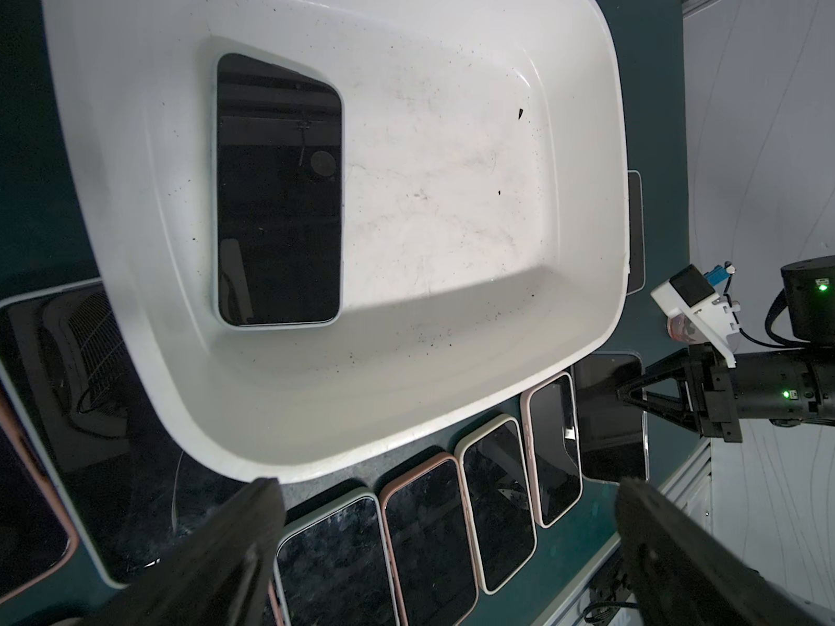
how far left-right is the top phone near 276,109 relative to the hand Estimate: 0.102 m left.
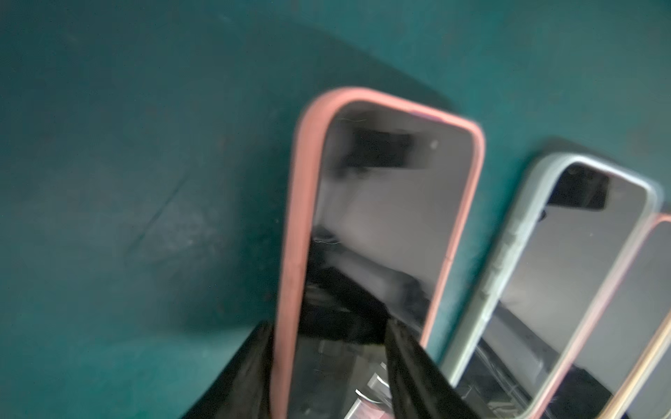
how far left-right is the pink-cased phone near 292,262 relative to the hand Estimate: 0.013 m left.
